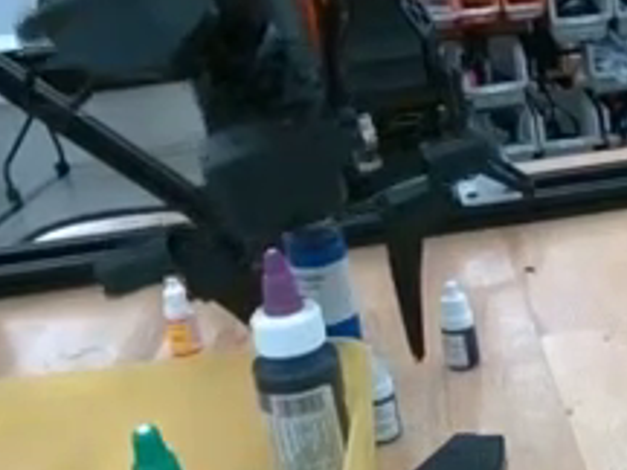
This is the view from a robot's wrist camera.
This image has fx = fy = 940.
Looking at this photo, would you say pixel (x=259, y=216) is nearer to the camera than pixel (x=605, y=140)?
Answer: Yes
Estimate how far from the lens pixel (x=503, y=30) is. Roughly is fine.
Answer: Approximately 225 cm
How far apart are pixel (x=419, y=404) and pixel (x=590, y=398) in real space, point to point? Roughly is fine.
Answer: Approximately 9 cm
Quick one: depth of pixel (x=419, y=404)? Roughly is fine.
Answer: Approximately 49 cm
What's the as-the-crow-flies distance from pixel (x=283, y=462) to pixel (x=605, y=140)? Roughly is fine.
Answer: Approximately 214 cm
